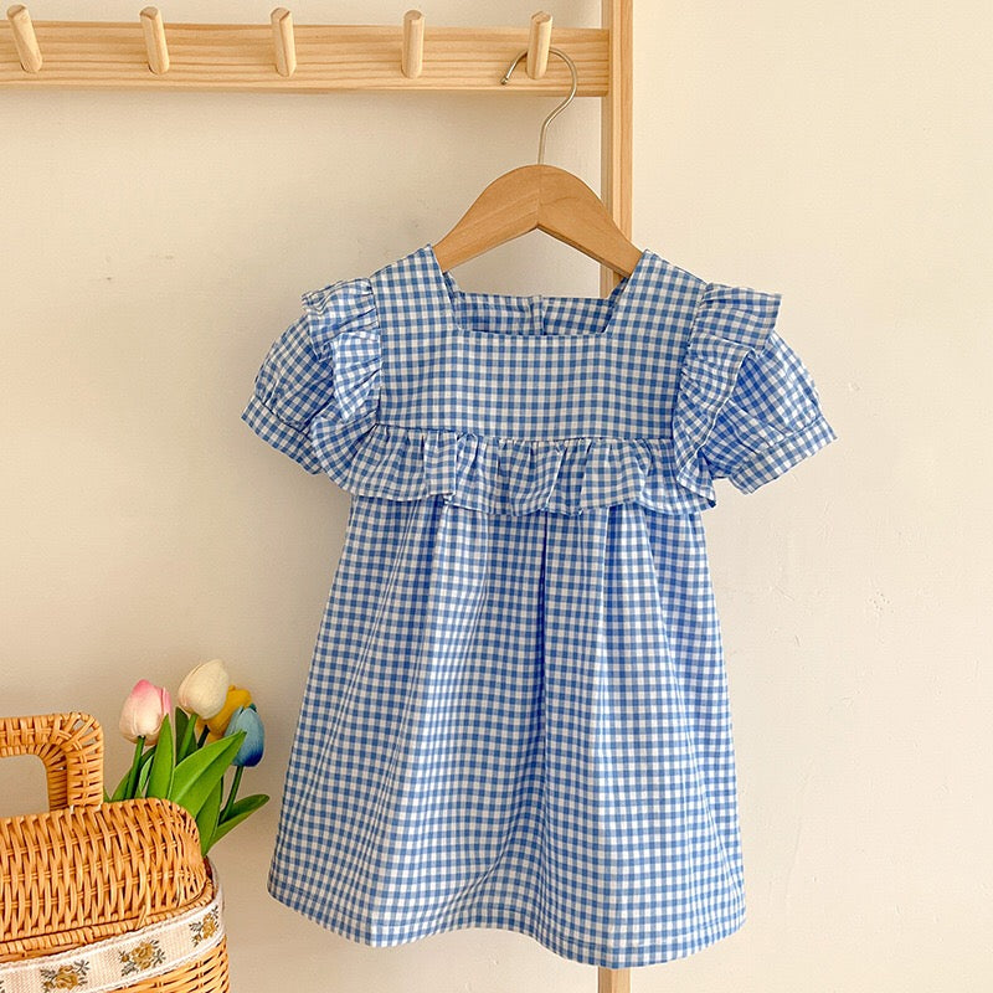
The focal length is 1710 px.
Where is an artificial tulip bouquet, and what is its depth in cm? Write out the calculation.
Pixel: (193, 749)
Edge pixels: (180, 684), (212, 843)
Apparent span = sqrt((212 - 180)**2 + (843 - 684)**2) = 162 px
Physical span ~ 11.8 cm
Depth = focal length * physical span / apparent span = 1710 * 11.8 / 162 = 124.6 cm
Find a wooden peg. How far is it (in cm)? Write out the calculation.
Pixel: (283, 41)
Edge pixels: (279, 8), (288, 75)
Apparent span = sqrt((288 - 279)**2 + (75 - 8)**2) = 68 px
Physical span ~ 4.9 cm
Depth = focal length * physical span / apparent span = 1710 * 4.9 / 68 = 123.2 cm
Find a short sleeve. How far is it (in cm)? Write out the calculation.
Pixel: (742, 395)
Edge pixels: (737, 288), (747, 492)
Apparent span = sqrt((747 - 737)**2 + (492 - 288)**2) = 204 px
Physical span ~ 14.4 cm
Depth = focal length * physical span / apparent span = 1710 * 14.4 / 204 = 120.7 cm
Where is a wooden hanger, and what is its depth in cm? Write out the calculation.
Pixel: (540, 210)
Edge pixels: (461, 217), (607, 210)
Apparent span = sqrt((607 - 461)**2 + (217 - 210)**2) = 146 px
Physical span ~ 10.6 cm
Depth = focal length * physical span / apparent span = 1710 * 10.6 / 146 = 124.2 cm
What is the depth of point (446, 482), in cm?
121.5
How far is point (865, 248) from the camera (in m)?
1.349
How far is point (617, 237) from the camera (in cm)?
123.3
